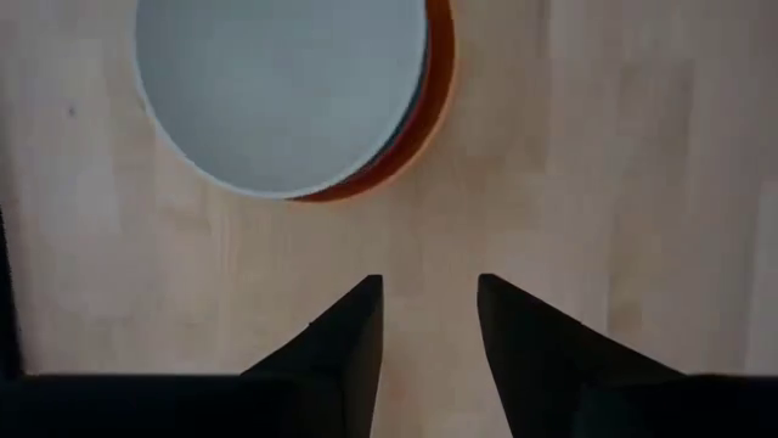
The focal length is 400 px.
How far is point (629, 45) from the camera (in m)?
0.263
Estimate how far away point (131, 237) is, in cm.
34.4
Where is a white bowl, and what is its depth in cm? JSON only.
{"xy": [280, 78], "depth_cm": 21.6}
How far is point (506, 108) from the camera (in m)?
0.280
